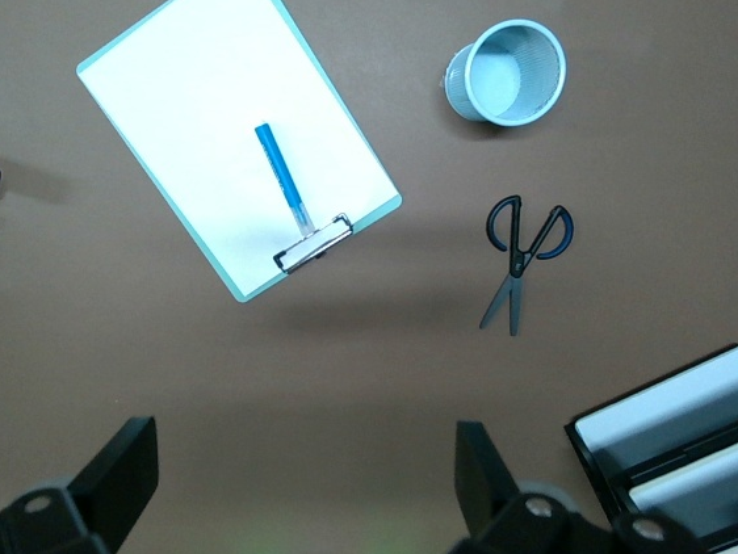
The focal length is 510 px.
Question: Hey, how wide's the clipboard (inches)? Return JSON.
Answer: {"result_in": 8.7}

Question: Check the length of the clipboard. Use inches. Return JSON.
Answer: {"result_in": 12.3}

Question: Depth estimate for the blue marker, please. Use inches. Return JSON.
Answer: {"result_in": 21.4}

